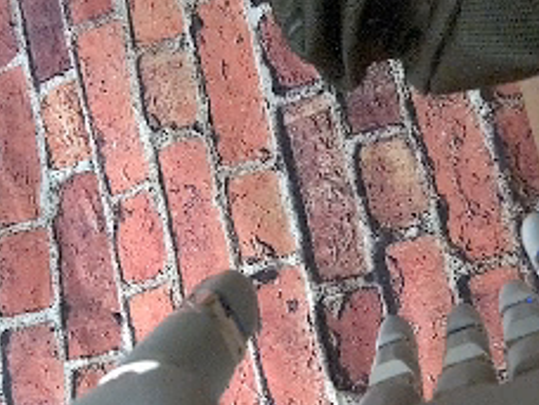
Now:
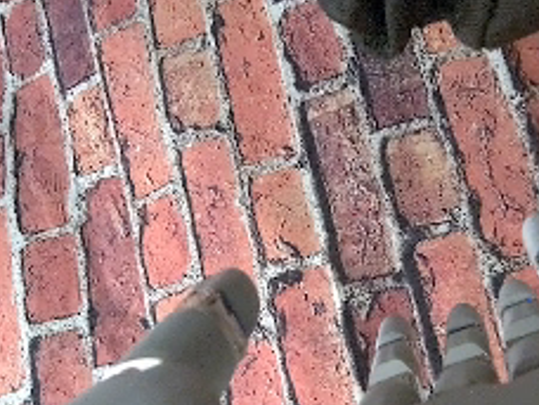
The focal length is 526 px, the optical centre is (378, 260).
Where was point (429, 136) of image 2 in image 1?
[400, 143]
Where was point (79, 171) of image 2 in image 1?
[51, 165]
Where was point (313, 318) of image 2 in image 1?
[287, 315]
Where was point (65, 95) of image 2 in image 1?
[38, 88]
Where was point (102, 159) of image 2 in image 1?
[77, 154]
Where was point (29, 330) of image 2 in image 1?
[0, 323]
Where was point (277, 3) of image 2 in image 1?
[256, 7]
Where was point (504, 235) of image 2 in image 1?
[470, 239]
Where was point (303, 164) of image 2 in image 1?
[280, 167]
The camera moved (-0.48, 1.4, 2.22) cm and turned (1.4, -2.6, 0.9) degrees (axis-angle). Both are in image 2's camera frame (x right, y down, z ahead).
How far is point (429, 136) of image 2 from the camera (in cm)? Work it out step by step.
In image 1: (400, 143)
Lens distortion: small, but non-square pixels can throw off triangulation
Depth by eye ≈ 50.5 cm
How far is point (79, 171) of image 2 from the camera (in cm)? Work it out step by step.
In image 1: (51, 165)
Lens distortion: small, but non-square pixels can throw off triangulation
Depth by eye ≈ 58.6 cm
